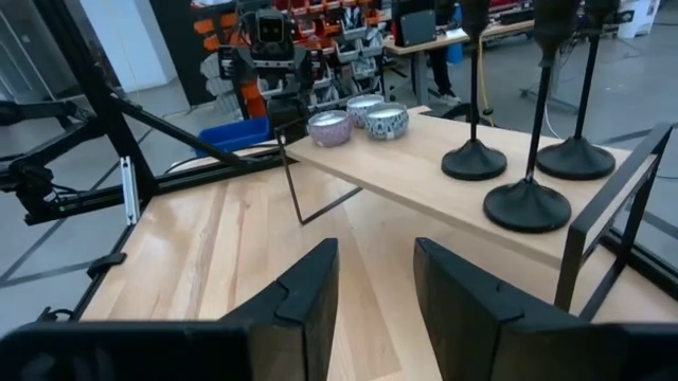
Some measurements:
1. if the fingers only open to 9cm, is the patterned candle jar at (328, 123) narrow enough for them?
Yes.
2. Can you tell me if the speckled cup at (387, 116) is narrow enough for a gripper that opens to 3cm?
No.
